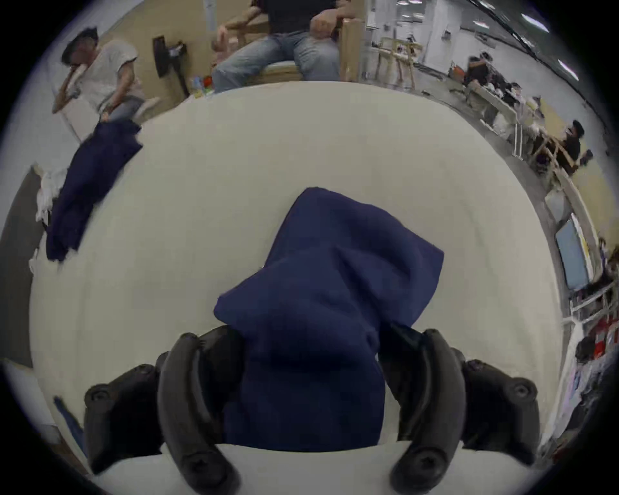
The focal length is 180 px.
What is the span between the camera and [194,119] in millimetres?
233

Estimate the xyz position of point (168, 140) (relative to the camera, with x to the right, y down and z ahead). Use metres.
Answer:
(-0.233, -0.179, 0.210)

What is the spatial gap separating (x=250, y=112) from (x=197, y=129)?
0.09 meters

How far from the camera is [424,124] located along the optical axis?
0.21m

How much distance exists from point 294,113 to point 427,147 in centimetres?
18.1

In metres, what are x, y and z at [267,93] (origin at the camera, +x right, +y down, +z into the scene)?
(-0.077, -0.283, 0.255)

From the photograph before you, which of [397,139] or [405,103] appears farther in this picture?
[405,103]

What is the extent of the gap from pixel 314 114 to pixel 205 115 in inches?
7.92

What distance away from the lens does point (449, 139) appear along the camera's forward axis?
19.3cm

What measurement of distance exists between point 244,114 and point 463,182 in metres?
0.31

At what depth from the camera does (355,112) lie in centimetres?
20.8

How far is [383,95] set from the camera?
257 mm

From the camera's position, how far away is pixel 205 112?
24.2 cm

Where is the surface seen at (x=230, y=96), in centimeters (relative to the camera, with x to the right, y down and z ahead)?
(-16.2, -31.3, 27.1)

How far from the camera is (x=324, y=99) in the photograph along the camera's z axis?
0.23 m

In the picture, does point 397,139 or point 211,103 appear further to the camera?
point 211,103

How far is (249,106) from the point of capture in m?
0.23

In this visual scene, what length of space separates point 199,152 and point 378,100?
0.30 m

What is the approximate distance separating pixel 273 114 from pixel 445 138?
0.25 m

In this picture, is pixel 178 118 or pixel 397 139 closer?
pixel 397 139

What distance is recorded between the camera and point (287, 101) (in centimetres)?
22.9
